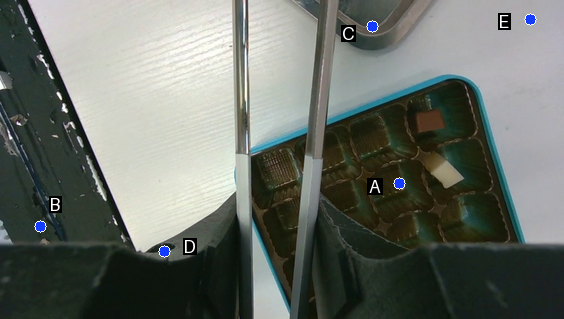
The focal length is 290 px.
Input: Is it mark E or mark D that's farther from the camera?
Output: mark E
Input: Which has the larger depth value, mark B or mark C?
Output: mark B
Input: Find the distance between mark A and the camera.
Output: about 23.1 cm
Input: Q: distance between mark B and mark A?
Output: about 34.4 cm
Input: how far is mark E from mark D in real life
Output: about 32.0 cm
